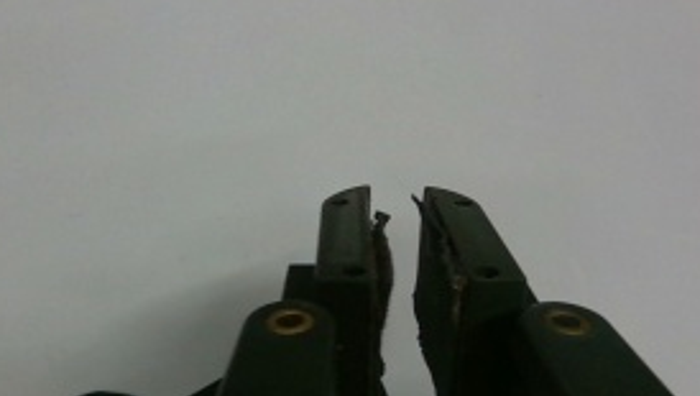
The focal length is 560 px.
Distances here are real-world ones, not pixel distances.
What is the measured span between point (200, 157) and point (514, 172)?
10.2 centimetres

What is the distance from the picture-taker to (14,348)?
13.2cm

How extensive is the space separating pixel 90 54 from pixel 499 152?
0.145m

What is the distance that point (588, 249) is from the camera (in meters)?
0.171

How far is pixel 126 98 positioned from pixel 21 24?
54mm

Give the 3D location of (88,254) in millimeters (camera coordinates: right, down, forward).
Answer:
(-71, 15, 149)

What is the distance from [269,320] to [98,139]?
0.126 meters

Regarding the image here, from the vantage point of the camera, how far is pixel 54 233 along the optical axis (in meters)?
0.151

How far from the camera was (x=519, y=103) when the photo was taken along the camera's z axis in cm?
20.5

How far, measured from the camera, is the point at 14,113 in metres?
0.174

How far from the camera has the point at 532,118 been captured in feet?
0.662

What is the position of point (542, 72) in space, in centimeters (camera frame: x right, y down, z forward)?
(7.5, -4.8, 21.7)

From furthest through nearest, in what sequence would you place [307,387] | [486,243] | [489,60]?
[489,60], [486,243], [307,387]

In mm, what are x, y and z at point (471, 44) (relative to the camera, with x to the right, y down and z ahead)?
(48, -60, 222)

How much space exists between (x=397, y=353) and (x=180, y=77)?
11.9 centimetres

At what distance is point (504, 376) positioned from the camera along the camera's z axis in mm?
79

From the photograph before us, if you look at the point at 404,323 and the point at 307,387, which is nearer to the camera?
the point at 307,387

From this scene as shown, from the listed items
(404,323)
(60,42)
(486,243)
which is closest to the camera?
(486,243)

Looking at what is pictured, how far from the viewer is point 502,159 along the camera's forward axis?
18.8cm

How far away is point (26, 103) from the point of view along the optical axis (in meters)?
0.177

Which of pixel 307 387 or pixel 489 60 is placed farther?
pixel 489 60

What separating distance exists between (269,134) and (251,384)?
0.426 feet

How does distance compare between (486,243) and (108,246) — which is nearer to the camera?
(486,243)
